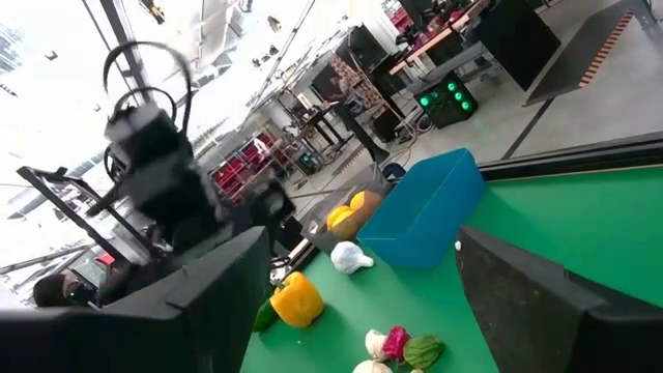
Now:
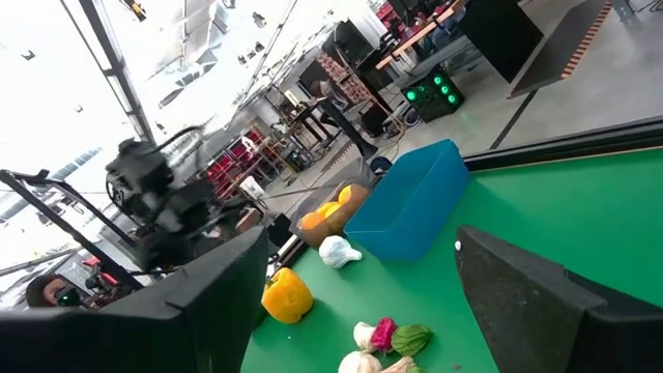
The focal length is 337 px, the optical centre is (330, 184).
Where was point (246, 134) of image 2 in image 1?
[258, 136]
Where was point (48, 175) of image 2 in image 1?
[66, 172]
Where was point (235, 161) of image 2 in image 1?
[247, 162]
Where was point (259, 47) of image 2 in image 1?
[273, 50]
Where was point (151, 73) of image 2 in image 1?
[168, 74]
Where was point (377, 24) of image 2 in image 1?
[391, 29]
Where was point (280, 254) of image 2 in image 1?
[291, 257]
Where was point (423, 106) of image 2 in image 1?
[436, 112]
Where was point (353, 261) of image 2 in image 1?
[365, 267]
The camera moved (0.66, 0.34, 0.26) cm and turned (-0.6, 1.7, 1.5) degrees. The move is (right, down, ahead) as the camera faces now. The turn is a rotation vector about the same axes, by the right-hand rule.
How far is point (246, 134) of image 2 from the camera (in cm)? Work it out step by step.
Match in image 1: (258, 136)
Lens distortion: small
Corrected for the turn = (258, 136) rotated by (0.6, -1.7, -1.5) degrees = (246, 134)
Disparity in x = 246 - 246 = 0 px, too small to triangulate
Depth by eye ~ 437.8 cm
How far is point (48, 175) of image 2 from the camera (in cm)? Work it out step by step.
Match in image 1: (66, 172)
Lens distortion: small
Corrected for the turn = (66, 172) rotated by (0.6, -1.7, -1.5) degrees = (49, 175)
Disparity in x = 49 - 48 = 1 px, too small to triangulate
Depth by eye ~ 231.2 cm
